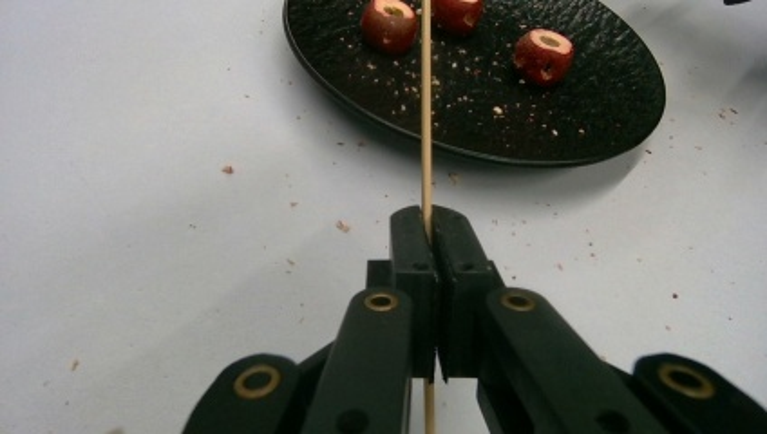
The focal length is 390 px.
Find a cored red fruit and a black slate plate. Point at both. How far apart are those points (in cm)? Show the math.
Cored red fruit: at (545, 51), depth ≈ 19.9 cm
Black slate plate: at (565, 125), depth ≈ 19.0 cm
Offset across the image ≈ 4.0 cm
Depth offset = 19.9 - 19.0 = 0.9 cm
Distance = √(offset across the image² + depth offset²) = √(4.0² + 0.9²) = 4.1 cm
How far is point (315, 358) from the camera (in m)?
0.068
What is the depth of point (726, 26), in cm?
31.7
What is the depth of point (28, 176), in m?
0.149
